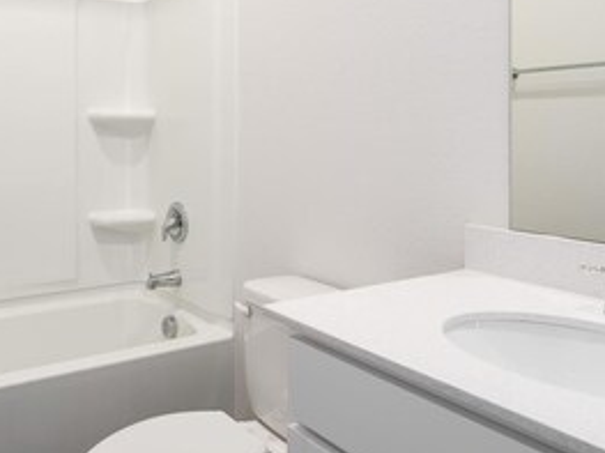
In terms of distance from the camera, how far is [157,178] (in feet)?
8.30

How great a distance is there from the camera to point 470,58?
1.39 metres

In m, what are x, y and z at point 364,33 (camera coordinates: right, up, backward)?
(0.16, 0.54, -1.61)

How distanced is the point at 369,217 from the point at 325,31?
561 mm

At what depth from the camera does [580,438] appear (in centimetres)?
71

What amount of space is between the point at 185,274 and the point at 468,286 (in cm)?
136

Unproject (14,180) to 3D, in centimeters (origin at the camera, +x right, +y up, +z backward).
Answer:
(-119, 19, -224)

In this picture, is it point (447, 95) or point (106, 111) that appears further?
point (106, 111)

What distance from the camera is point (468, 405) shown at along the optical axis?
82cm

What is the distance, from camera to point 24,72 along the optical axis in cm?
221

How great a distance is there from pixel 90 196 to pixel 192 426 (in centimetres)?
129

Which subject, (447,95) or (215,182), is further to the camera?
(215,182)

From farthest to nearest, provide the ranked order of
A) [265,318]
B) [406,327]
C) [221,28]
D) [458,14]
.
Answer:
[221,28] > [265,318] > [458,14] > [406,327]

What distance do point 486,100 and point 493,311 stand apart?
1.64ft

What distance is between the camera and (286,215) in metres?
1.94

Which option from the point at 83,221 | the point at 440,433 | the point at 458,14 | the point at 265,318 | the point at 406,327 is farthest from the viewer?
the point at 83,221

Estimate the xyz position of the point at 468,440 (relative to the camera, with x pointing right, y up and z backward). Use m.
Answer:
(0.20, -0.27, -0.83)

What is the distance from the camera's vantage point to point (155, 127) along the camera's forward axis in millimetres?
2538

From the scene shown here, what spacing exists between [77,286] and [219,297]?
72 centimetres

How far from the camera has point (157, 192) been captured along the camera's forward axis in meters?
2.54

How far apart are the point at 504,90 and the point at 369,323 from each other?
0.64m

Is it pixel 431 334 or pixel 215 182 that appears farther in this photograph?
pixel 215 182

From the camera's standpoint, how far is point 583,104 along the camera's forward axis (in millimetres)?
1268
